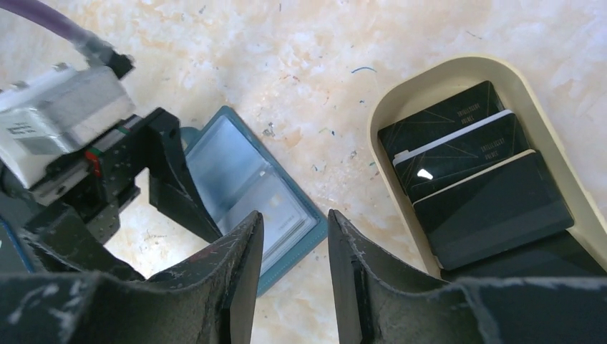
forward gap from fingertips along the gripper's pointing direction to the dark card at [494, 142] = 70 millimeters.
gap fingertips the tan tray at [456, 74] = 163 millimeters.
claw tip to the black card at [500, 209] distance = 149 millimeters.
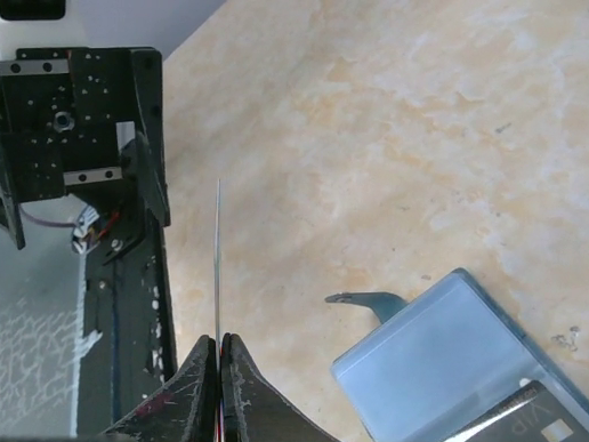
forward gap from fingertips along the gripper's pointing direction to the black VIP card at [527, 423] = 18 millimeters.
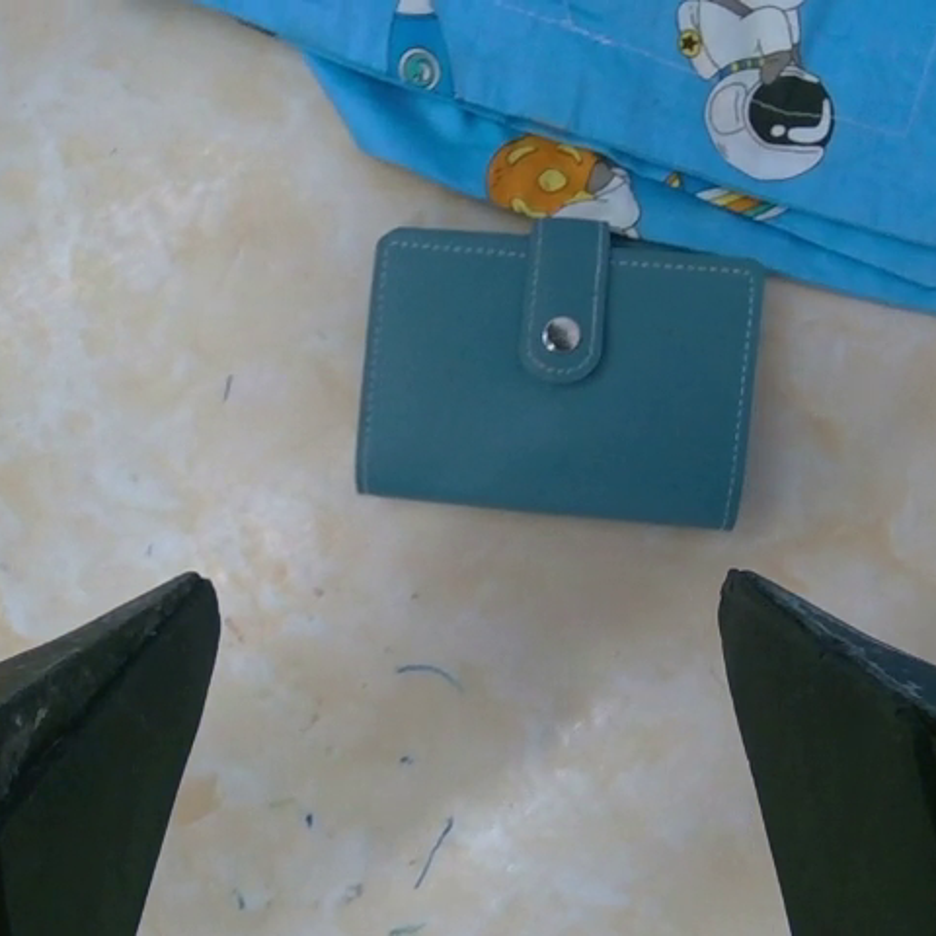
forward gap from fingertips along the gripper's pointing direction to the card holder at [560, 355] = 85 millimeters.
